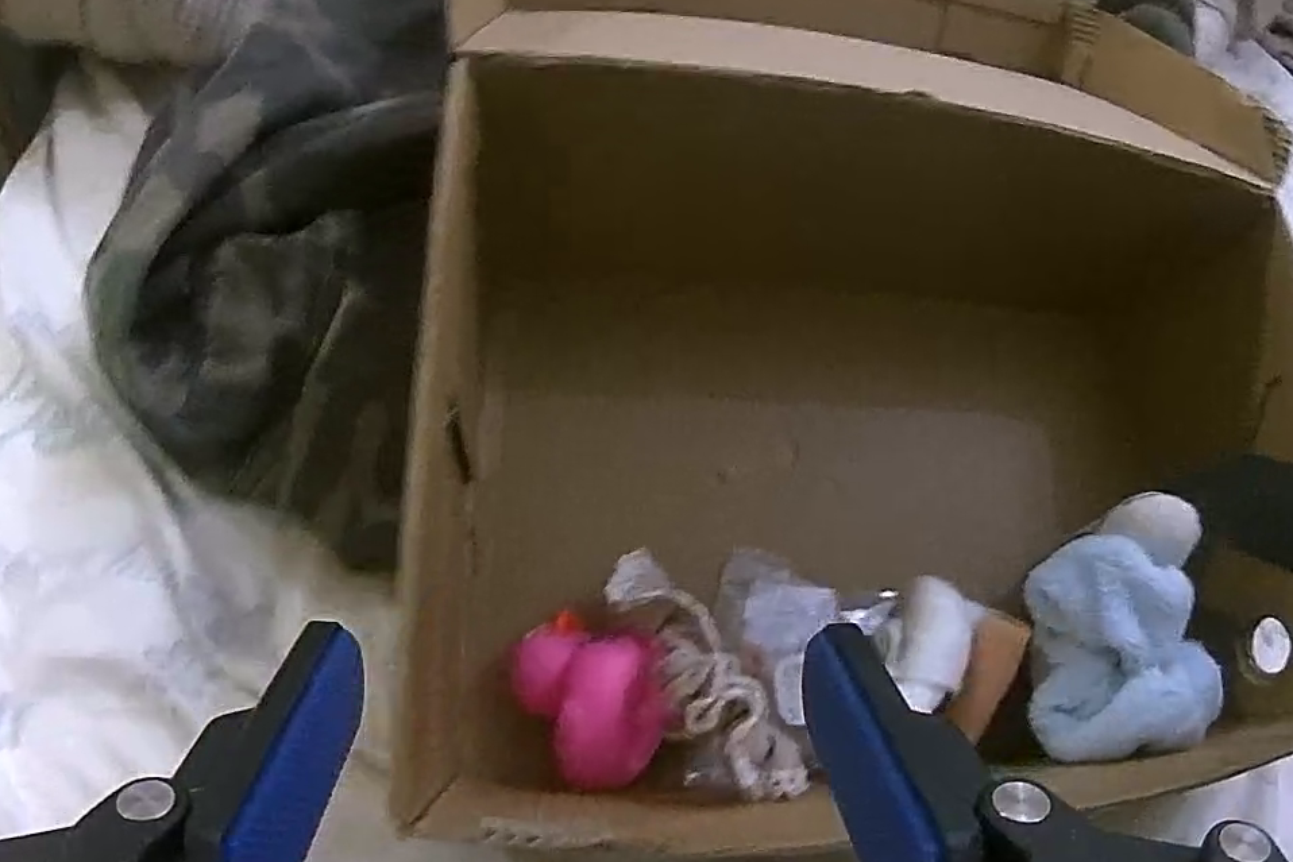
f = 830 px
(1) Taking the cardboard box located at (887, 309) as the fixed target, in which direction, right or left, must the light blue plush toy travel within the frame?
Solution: left
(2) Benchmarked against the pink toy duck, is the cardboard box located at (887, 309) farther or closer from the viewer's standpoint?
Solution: farther
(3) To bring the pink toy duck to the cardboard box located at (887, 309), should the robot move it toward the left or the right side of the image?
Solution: right
